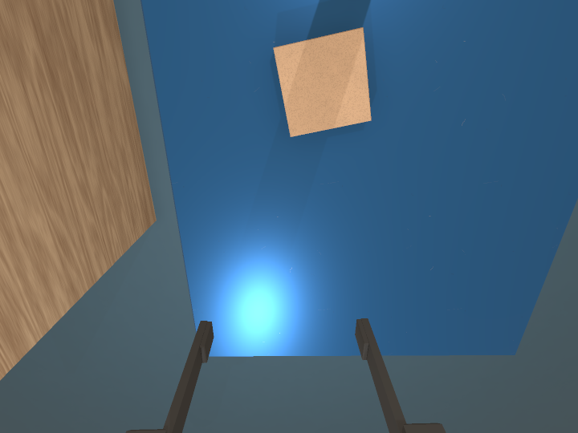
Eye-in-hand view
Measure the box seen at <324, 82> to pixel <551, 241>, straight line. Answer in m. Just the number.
0.396
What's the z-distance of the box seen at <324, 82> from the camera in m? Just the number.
0.327
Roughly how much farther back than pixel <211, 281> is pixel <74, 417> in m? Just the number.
1.044
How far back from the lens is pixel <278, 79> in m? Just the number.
0.347
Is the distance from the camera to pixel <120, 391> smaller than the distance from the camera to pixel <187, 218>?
No.
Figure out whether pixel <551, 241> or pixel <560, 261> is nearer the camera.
pixel <551, 241>
